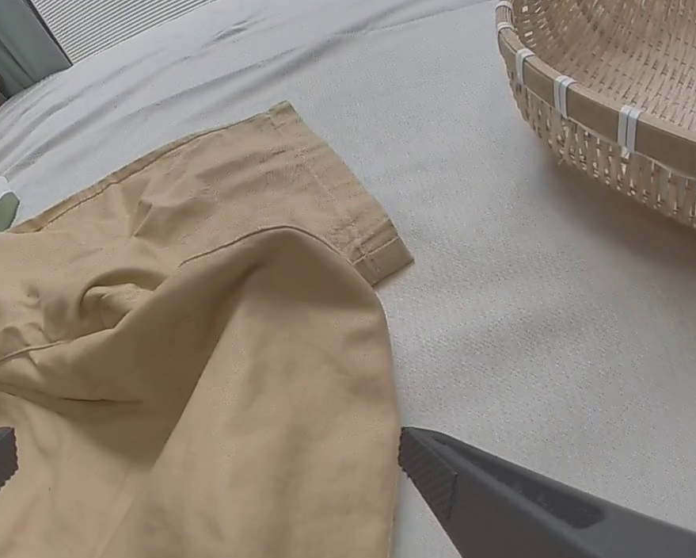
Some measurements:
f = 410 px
**Question:** is the point at (252, 43) behind the point at (556, 388) depth-wise
Write 1 for yes and 0 for no.
**Answer:** 1

**Question:** Estimate the true distance between the point at (73, 40) and the point at (252, 43). Measure in cm.
**Answer:** They're about 96.2 centimeters apart.

**Question:** How much farther from the camera is the point at (73, 40) than the point at (507, 267)? Measure in cm.
**Answer:** The point at (73, 40) is 76.6 centimeters farther back.

**Question:** Depth to the point at (513, 235), please. Measure in cm.
**Answer:** Depth: 21.5 centimeters.

**Question:** i need the depth for the point at (76, 532)
Measure in cm.
**Answer:** That's 16.0 centimeters.

**Question:** Along the viewing direction, how far away is the point at (477, 25)? Measure in cm.
**Answer:** It's about 37.6 centimeters away.

**Question:** The point at (556, 388) is how far from the point at (477, 25)? Measure in cm.
**Answer:** Close to 36.1 centimeters.

